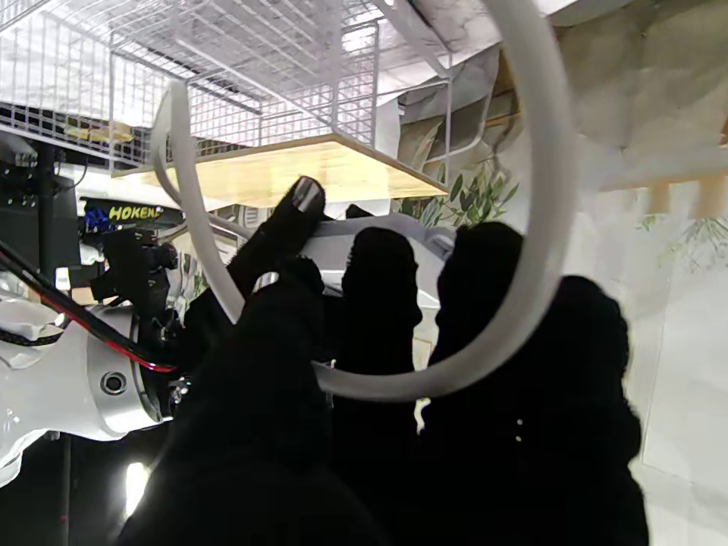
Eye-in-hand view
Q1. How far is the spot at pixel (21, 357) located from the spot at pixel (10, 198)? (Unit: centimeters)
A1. 126.5 cm

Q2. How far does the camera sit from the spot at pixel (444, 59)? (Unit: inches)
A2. 22.2 in

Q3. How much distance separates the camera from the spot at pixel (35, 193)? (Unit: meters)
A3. 1.216 m

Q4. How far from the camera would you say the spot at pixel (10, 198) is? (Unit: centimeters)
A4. 116.2 cm

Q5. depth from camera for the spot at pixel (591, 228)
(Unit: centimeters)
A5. 62.0 cm

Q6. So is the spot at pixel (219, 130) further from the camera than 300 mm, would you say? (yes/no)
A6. yes

